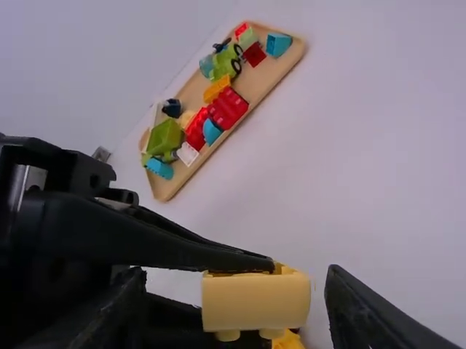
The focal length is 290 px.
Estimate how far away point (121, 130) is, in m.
0.81
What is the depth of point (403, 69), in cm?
33.1
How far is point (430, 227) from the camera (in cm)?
24.2
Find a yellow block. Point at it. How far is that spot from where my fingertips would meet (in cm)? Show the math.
Where the fingertips would meet: at (236, 282), depth ≈ 9.5 cm
Yellow block: at (255, 301), depth ≈ 8.7 cm
Ahead = object depth - fingertip depth = 8.7 - 9.5 = -0.8 cm
Right of the fingertips ≈ 0.6 cm
Down from the fingertips ≈ 0.3 cm
Straight-line distance = sqrt(ahead^2 + right^2 + down^2) = sqrt((-0.8)^2 + 0.6^2 + 0.3^2) = 1.0 cm
